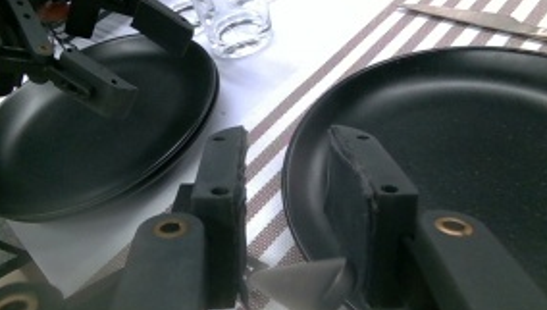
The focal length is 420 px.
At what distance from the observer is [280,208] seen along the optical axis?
26.9 cm

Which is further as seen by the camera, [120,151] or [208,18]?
[208,18]

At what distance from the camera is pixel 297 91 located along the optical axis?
1.124ft

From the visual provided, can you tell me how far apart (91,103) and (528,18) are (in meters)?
0.338

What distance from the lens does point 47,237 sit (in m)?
0.295

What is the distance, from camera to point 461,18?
0.356m

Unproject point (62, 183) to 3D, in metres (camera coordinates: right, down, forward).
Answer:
(-0.156, 0.021, 0.303)

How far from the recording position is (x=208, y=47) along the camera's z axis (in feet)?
1.376

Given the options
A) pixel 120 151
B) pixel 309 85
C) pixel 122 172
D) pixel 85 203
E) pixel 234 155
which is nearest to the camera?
pixel 234 155

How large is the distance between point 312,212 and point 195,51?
0.628ft

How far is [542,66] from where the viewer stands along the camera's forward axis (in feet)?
0.894

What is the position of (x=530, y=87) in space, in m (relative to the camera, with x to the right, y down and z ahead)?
(0.164, -0.043, 0.274)

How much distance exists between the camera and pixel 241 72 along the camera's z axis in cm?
37.9

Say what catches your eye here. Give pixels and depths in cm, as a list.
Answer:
- black plate [499, 156]: 25.3 cm

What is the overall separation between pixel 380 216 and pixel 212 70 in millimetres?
274

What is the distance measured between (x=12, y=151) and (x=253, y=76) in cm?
21.5

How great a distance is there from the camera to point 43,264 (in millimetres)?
280

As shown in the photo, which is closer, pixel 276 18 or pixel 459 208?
pixel 459 208
